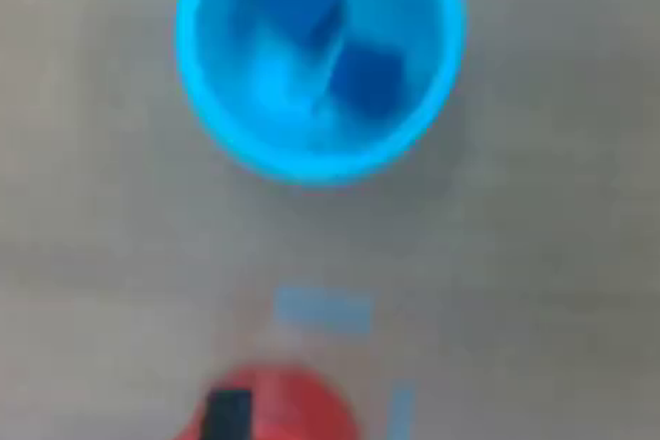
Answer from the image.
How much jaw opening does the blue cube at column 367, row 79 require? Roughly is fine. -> My estimate is 0.03 metres.
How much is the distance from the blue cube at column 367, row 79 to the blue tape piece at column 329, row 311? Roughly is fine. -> 0.11 metres
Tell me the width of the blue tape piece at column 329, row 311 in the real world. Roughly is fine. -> Looks like 0.02 metres.
